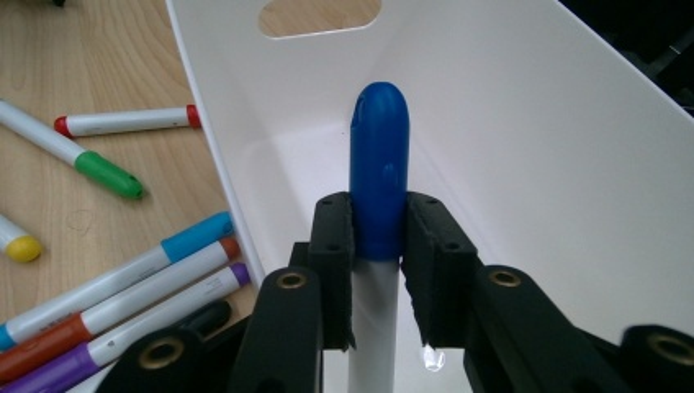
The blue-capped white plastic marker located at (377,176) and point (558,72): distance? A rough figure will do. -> 153 millimeters
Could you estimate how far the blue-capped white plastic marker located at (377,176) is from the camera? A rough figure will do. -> 94 millimeters
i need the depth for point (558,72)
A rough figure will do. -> 188 millimeters
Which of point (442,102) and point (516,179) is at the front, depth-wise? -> point (516,179)
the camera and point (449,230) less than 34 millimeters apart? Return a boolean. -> false
